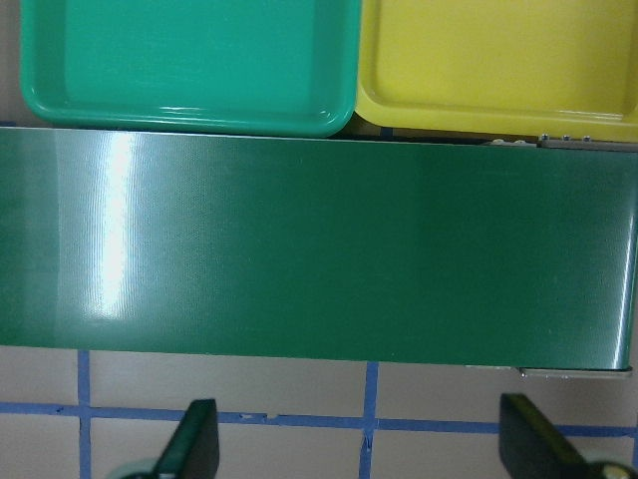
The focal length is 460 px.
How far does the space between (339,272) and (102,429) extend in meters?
0.263

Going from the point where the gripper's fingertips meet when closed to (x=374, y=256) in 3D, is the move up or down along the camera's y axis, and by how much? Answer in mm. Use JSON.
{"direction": "up", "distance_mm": 46}

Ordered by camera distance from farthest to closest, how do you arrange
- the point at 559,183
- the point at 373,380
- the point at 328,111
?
the point at 373,380
the point at 328,111
the point at 559,183

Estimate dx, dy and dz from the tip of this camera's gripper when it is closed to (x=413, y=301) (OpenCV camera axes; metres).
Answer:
(0.052, -0.015, 0.161)

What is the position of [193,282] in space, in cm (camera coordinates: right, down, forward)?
(-8.8, 3.0, 32.1)

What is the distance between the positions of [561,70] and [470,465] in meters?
0.340

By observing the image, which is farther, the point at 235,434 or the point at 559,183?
the point at 235,434

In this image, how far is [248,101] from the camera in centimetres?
36.7

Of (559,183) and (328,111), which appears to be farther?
(328,111)

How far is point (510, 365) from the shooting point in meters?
0.325

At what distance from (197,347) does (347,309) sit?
0.354 ft

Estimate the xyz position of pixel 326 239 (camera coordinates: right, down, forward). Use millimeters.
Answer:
(4, 0, 317)

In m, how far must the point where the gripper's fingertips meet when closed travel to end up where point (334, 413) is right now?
0.258

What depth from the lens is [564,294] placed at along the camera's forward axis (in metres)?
0.320

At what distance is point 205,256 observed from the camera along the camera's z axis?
31.9cm

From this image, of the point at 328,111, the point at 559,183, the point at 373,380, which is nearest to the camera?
the point at 559,183

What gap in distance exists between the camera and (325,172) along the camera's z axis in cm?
31.2

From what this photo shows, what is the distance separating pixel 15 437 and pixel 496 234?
43.7cm

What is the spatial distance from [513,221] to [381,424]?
20.8 cm

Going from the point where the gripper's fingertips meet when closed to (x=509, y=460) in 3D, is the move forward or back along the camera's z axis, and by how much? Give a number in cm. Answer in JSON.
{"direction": "back", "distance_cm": 2.3}

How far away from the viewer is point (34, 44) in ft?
1.136

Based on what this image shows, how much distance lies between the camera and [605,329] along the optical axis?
0.322 metres

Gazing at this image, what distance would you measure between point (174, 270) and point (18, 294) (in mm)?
111

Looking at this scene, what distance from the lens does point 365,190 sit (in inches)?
12.33

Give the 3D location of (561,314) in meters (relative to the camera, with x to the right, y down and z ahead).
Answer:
(0.167, 0.052, 0.321)

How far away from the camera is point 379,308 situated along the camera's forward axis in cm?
32.2

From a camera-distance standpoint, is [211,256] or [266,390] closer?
[211,256]
